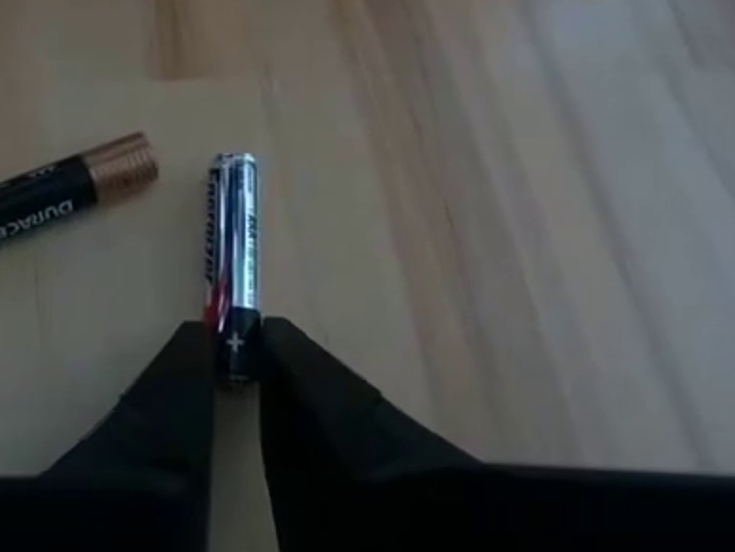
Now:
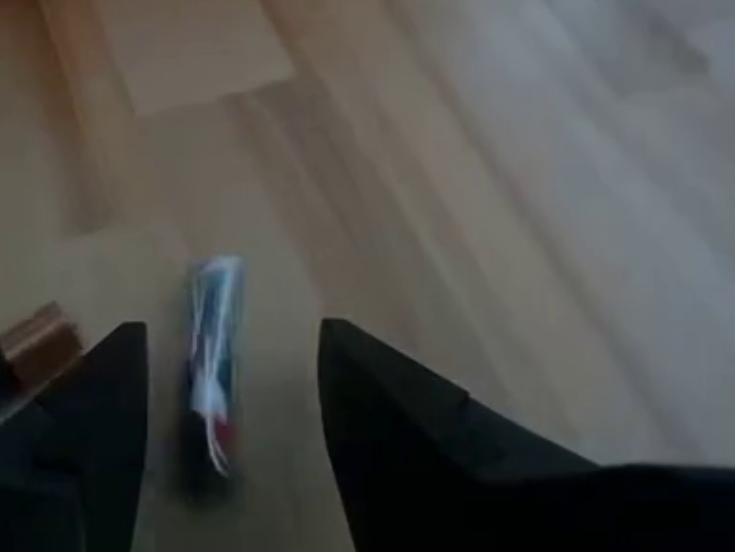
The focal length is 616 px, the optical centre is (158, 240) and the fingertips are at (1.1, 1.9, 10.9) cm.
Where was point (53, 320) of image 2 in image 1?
[140, 150]
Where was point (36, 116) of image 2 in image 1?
out of view
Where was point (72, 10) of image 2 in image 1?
out of view
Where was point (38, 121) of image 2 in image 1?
out of view
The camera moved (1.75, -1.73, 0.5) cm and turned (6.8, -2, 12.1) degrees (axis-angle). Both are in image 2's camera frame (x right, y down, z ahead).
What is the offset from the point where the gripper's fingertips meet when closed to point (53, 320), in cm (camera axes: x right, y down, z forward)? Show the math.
Match in image 1: (140, 150)
Lens distortion: small
With the camera's turn undone = (140, 150) rotated by (-6.8, 2, -12.1) degrees = (151, 227)
Disparity in x = 151 - 53 = 98 px
Pixels from centre = 151 - 158 = -7 px
Depth = (focal length × move right - pixels from centre × move ahead) / disparity = (616 × 1.75 - (-7) × 0.5) / 98 = (1078 - (-3.5)) / 98 = 1081.5 / 98 = 11.0 cm
Right of the camera = (x - centre x) × depth / focal length = (53 - 158) × 11.0 / 616 = -1.9 cm
Down from the camera = (y - centre y) × depth / focal length = (320 - 240) × 11.0 / 616 = 1.4 cm
Offset = (right, down, depth) - fingertips = (-1.9, 1.4, 11.0) - (1.1, 1.9, 10.9) = (-3.0, -0.5, 0.1) cm
Between the fingers? maybe
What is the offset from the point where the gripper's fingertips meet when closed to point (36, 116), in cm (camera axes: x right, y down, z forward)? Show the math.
Match in image 1: out of view, so can't triangulate
Depth ≈ 14.7 cm
Right of the camera = (x - centre x) × depth / focal length = (36 - 158) × 14.7 / 616 = -2.9 cm
Down from the camera = (y - centre y) × depth / focal length = (116 - 240) × 14.7 / 616 = -3.0 cm
Offset = (right, down, depth) - fingertips = (-2.9, -3.0, 14.7) - (1.1, 1.9, 10.9) = (-4.0, -4.9, 3.8) cm
Between the fingers? no
